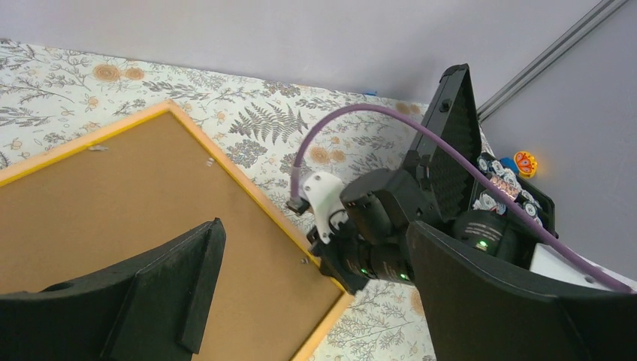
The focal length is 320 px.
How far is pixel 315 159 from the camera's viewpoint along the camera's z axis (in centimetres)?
60.9

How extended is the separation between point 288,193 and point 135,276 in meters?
0.470

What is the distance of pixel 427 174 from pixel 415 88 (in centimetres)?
42.5

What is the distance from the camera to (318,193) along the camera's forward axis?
0.367 meters

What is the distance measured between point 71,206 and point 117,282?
0.442 m

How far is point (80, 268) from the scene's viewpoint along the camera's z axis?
0.389 m

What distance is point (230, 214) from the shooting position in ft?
1.616

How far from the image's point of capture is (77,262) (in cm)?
39.2

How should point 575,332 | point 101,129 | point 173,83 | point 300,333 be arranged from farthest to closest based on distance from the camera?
point 173,83 > point 101,129 > point 300,333 > point 575,332

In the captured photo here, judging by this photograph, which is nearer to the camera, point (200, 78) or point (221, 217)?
point (221, 217)

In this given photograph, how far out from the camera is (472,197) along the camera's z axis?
635 millimetres

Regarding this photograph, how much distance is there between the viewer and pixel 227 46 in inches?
22.93

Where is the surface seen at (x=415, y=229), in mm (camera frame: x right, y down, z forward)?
(42, 20, 140)

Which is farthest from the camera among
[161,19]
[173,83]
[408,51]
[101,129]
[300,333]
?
[408,51]

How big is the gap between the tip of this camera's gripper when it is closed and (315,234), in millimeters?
246

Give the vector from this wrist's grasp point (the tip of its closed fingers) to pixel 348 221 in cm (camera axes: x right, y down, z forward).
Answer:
(3.6, 2.6, 23.9)

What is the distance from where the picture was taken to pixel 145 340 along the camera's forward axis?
0.082 m

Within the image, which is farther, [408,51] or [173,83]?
[408,51]

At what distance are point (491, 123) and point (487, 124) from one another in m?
0.011

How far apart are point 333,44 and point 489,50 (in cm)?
36.8

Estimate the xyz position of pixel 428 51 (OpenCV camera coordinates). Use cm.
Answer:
(23.2, -28.4, 68.8)

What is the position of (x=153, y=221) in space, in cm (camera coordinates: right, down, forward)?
(-23.2, 5.2, 44.7)

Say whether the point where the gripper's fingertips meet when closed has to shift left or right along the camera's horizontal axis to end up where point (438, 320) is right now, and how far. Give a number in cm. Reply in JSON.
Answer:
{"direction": "right", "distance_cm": 4.3}

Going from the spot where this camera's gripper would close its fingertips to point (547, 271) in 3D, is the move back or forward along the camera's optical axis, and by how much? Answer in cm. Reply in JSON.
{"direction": "forward", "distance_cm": 9.2}

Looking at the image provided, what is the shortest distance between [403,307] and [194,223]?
354mm

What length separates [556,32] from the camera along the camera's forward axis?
0.711 metres

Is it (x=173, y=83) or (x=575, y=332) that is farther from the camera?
(x=173, y=83)
